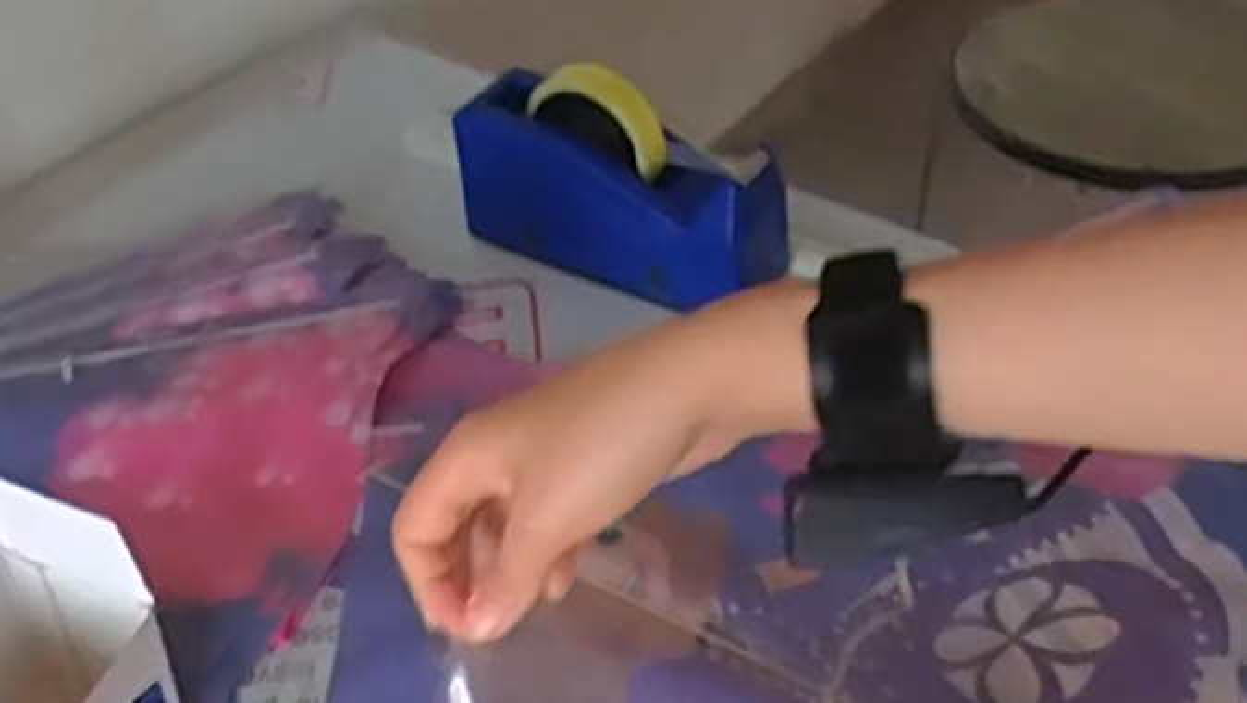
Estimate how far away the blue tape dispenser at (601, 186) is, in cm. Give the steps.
Opposite edges: (452, 121), (789, 243)
True span ≈ 22.0 cm
Span in pixels = √((789 − 452)² + (243 − 121)²) = 358 px
Focal length ≈ 1220 px
Distance from the camera = focal length × true span / span in pixels = 1220 × 22.0 / 358 = 75.0 cm
